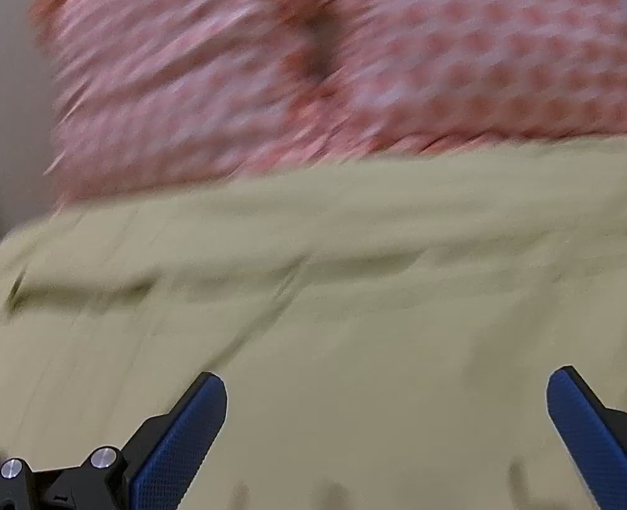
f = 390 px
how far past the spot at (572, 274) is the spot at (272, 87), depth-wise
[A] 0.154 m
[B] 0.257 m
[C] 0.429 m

[B] 0.257 m

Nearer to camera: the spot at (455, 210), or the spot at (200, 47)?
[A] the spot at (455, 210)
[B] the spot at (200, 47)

[A] the spot at (455, 210)

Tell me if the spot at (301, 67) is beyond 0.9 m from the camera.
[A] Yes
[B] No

[B] No

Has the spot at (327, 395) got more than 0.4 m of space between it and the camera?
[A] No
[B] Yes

[A] No

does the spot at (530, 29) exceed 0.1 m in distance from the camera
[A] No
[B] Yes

[B] Yes

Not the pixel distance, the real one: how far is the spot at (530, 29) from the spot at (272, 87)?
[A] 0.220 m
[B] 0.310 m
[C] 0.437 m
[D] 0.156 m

[B] 0.310 m

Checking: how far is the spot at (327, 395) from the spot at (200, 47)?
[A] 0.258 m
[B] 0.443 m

[B] 0.443 m

